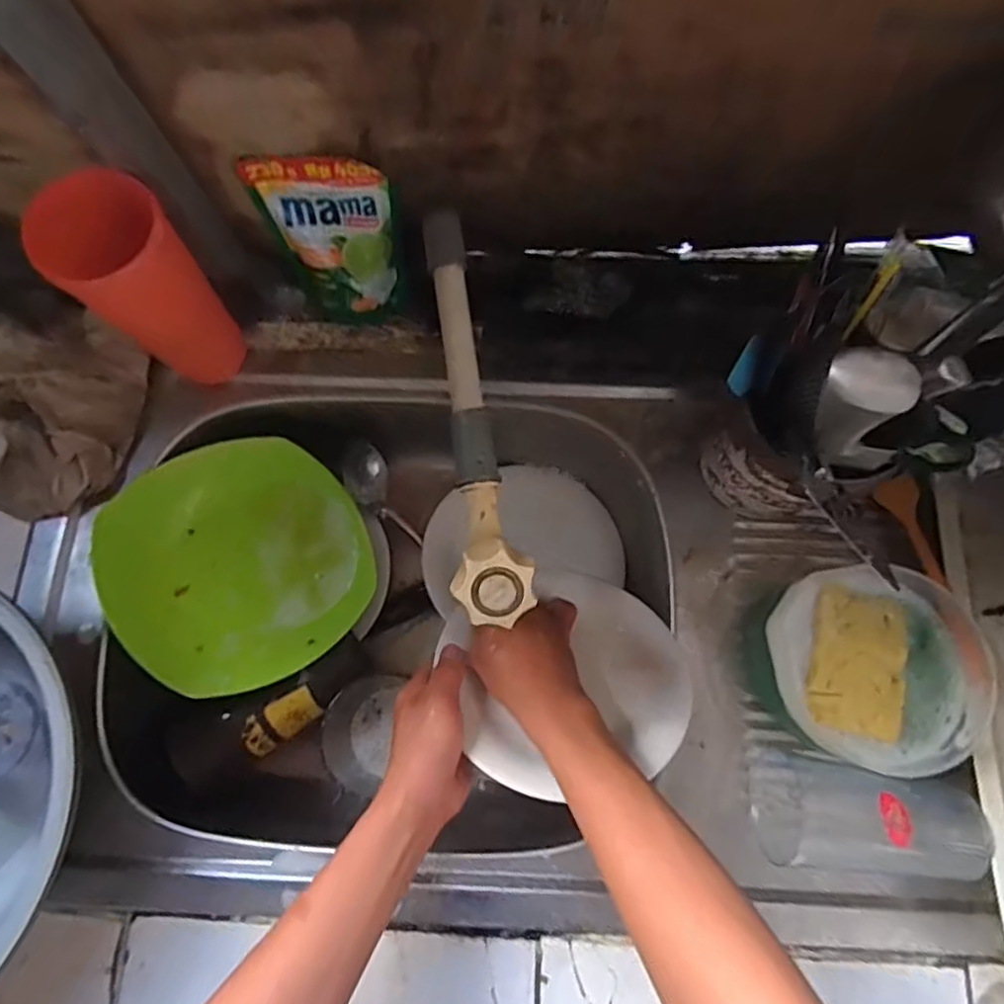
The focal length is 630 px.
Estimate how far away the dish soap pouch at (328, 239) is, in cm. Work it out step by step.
Edges: (288, 155), (384, 319)
True span ~ 15.9 cm
Span in pixels = sqrt((384 - 288)**2 + (319 - 155)**2) = 190 px
Depth = focal length * true span / span in pixels = 630 * 15.9 / 190 = 52.7 cm
